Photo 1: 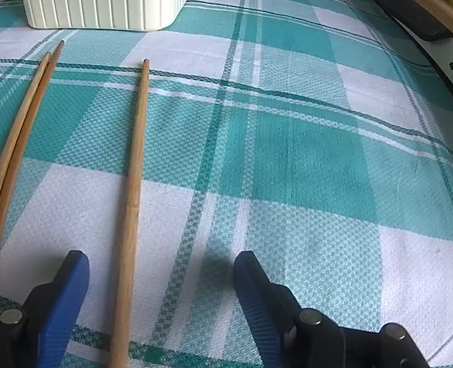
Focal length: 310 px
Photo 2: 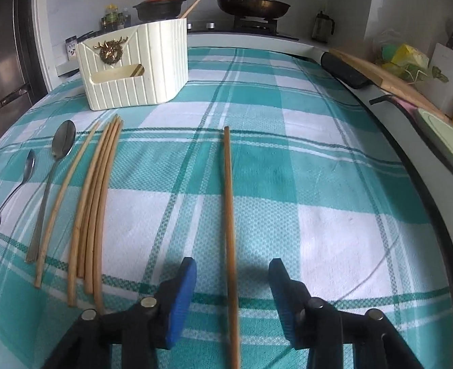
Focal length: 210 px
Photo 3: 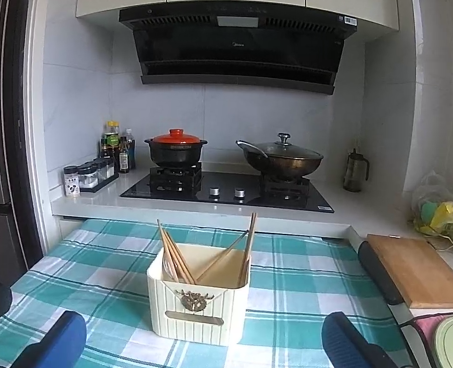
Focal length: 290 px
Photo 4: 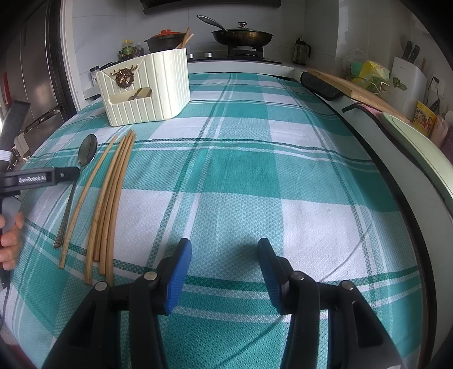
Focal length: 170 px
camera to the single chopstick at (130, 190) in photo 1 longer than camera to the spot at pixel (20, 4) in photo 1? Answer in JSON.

{"answer": false}

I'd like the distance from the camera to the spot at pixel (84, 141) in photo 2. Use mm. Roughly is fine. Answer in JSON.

{"answer_mm": 219}

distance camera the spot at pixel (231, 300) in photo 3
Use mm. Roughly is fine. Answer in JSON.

{"answer_mm": 398}

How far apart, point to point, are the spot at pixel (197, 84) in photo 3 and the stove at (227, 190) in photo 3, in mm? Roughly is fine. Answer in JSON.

{"answer_mm": 574}

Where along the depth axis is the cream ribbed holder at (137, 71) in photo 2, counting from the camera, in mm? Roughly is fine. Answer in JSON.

{"answer_mm": 239}

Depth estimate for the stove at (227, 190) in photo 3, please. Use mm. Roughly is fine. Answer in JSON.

{"answer_mm": 1095}

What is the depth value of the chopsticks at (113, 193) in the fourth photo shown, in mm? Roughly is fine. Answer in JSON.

{"answer_mm": 158}

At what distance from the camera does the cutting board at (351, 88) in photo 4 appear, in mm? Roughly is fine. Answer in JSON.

{"answer_mm": 242}

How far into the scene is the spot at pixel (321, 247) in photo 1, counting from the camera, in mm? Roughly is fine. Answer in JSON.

{"answer_mm": 138}

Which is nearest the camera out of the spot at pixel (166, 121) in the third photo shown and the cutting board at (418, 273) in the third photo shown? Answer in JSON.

{"answer": "cutting board at (418, 273) in the third photo shown"}

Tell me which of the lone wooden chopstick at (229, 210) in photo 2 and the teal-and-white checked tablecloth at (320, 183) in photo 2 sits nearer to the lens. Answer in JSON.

{"answer": "lone wooden chopstick"}

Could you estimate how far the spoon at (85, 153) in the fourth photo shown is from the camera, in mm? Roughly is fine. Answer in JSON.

{"answer_mm": 201}

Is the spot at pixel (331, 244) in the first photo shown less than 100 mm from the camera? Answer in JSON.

{"answer": false}

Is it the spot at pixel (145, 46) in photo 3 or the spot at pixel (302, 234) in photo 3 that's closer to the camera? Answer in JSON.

{"answer": "spot at pixel (302, 234) in photo 3"}

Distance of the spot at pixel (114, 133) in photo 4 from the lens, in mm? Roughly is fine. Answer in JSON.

{"answer_mm": 259}

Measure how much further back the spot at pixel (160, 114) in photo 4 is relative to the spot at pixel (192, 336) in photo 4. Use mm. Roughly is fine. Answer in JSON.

{"answer_mm": 182}

